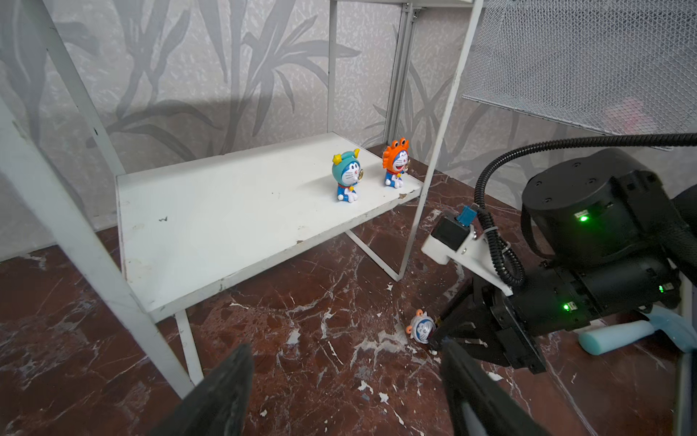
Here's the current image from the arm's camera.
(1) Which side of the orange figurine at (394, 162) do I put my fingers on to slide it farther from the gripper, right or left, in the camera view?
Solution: Left
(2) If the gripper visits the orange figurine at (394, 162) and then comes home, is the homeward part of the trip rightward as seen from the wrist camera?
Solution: No
